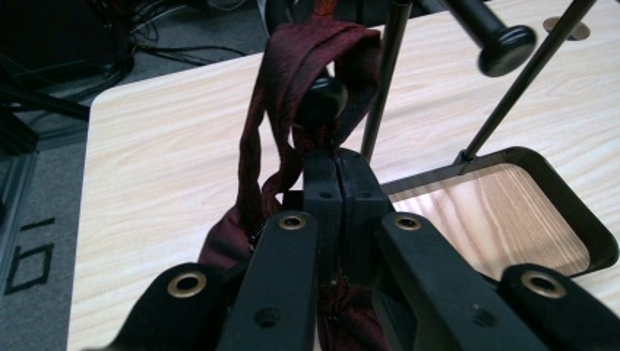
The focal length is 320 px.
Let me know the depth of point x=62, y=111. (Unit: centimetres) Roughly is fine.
~105 centimetres

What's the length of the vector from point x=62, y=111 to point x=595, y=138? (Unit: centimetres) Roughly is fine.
~134 centimetres

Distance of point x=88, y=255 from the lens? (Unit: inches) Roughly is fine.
~10 inches

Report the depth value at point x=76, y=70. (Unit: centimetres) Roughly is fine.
~124 centimetres

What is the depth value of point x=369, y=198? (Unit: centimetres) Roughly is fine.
~8 centimetres

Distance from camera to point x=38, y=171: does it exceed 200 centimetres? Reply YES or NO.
NO

